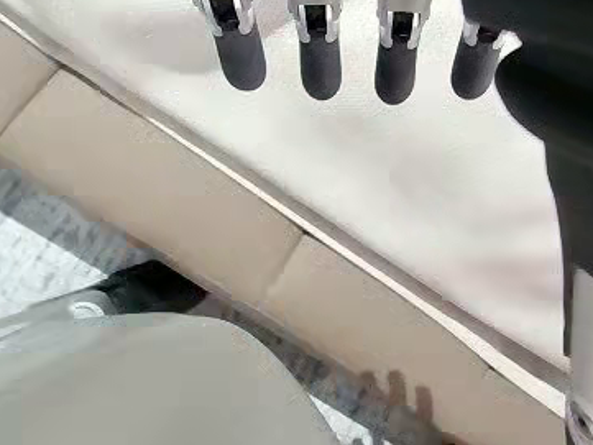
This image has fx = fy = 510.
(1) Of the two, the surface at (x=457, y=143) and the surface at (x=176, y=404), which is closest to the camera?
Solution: surface at (x=176, y=404)
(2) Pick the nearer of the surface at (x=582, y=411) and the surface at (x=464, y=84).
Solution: surface at (x=582, y=411)
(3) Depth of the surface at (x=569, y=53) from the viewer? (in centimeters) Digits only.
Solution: 5.5
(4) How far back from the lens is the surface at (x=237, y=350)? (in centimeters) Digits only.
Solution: 22.3
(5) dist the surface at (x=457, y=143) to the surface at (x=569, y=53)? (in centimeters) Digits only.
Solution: 25.6
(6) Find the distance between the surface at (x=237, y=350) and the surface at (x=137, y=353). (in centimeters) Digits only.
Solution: 4.3
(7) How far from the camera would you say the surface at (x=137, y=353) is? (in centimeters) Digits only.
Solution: 19.6
